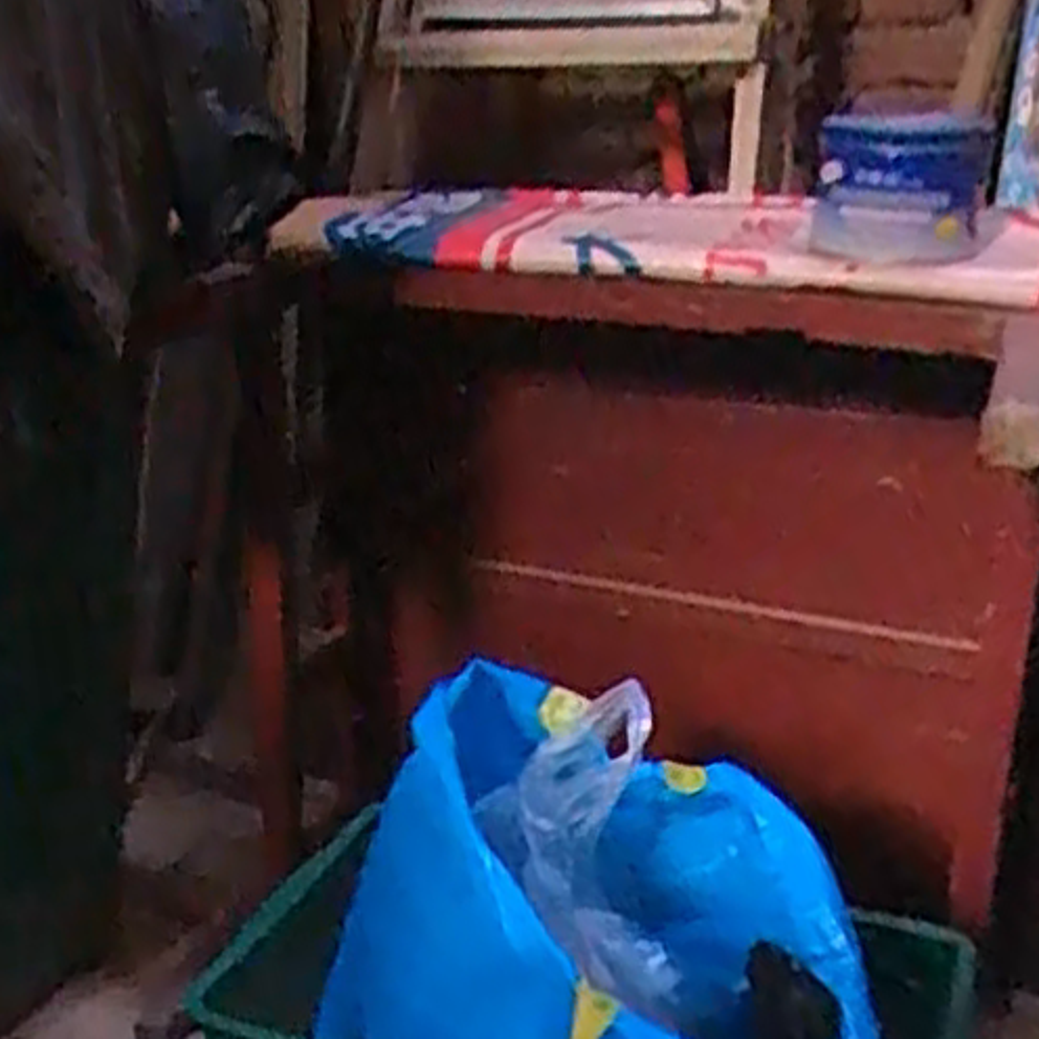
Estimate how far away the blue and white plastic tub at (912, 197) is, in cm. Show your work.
Edges: (815, 188), (985, 188)
Physical size ≈ 12.3 cm
Apparent size = 985 − 815 = 170 px
Focal length ≈ 1430 px
Distance = focal length × physical size / apparent size = 1430 × 12.3 / 170 = 103.5 cm
